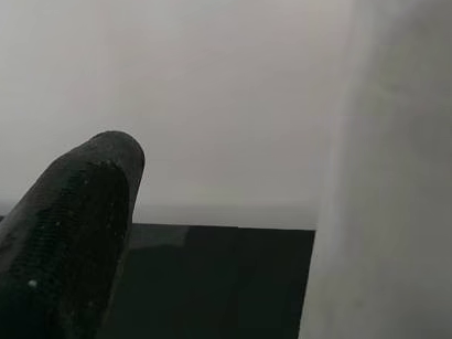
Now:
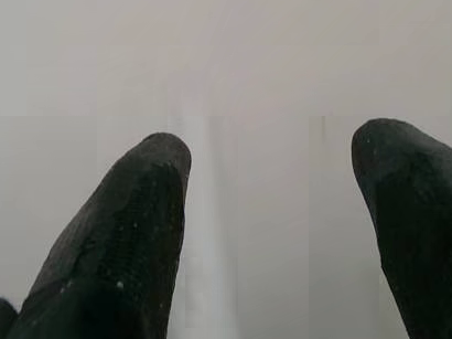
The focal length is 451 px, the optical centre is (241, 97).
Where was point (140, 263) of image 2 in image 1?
on the gripper
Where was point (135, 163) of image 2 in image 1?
on the gripper
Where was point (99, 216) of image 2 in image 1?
on the gripper
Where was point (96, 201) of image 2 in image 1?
on the gripper
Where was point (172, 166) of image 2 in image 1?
on the gripper
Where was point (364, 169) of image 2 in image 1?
on the gripper
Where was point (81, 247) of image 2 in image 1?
on the gripper
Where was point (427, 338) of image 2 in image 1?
on the gripper
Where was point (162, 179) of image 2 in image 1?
on the gripper
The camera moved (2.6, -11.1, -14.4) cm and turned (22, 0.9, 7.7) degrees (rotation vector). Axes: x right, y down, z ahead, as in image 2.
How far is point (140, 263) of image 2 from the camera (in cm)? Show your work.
Same point in image 1: it moves with the camera, so can't triangulate
Depth: about 6.5 cm
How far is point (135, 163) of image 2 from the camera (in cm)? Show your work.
Same point in image 1: it moves with the camera, so can't triangulate
Depth: about 8.1 cm
